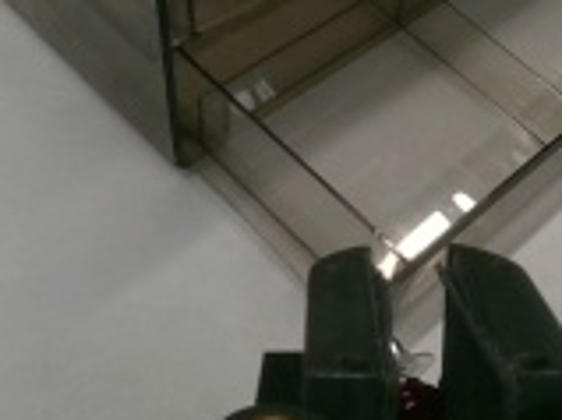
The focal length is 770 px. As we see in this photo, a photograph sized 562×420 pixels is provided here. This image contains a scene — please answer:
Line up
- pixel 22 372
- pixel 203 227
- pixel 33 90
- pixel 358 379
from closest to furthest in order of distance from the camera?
1. pixel 358 379
2. pixel 22 372
3. pixel 203 227
4. pixel 33 90

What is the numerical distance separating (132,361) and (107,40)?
0.07 metres

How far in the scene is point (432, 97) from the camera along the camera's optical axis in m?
0.21

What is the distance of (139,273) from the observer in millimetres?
178

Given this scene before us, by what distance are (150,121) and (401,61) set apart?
2.99 inches

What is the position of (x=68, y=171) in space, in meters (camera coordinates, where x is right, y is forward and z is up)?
(-0.051, 0.193, 0.009)

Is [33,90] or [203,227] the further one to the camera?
[33,90]

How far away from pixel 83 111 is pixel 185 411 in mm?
86

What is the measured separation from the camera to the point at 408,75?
8.57 inches

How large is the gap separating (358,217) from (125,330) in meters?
0.06

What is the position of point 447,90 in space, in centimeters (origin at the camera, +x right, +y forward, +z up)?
(4.7, 21.6, 3.3)

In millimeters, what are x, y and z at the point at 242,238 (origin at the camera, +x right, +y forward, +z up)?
(-9, 185, -7)

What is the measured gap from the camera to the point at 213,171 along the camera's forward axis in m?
0.19

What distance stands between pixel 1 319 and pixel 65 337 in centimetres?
1.5

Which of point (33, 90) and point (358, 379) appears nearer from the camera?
point (358, 379)

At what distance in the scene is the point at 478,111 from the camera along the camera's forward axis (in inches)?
8.34

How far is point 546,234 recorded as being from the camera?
7.48 inches

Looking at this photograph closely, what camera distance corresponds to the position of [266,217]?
18.5 cm

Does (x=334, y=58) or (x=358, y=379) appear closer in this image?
(x=358, y=379)

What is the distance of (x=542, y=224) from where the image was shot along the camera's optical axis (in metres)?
0.19

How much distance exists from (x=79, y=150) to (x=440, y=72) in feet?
0.33

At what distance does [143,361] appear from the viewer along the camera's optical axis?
165 millimetres

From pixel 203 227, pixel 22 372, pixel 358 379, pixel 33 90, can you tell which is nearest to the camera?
pixel 358 379
